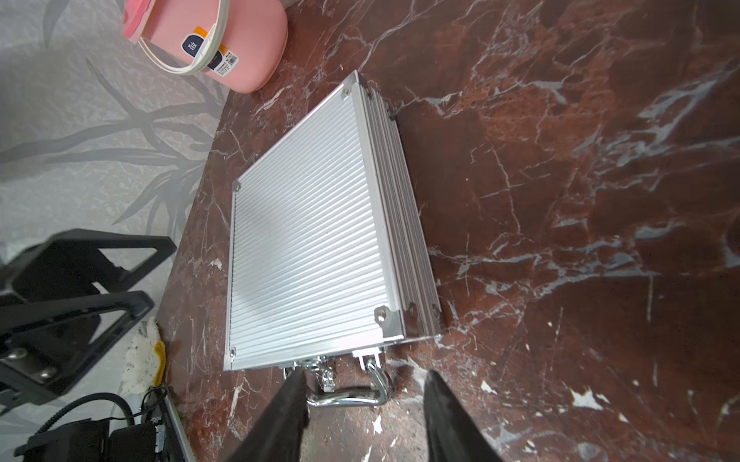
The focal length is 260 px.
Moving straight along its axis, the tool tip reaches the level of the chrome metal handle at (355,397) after 7.7 centimeters.
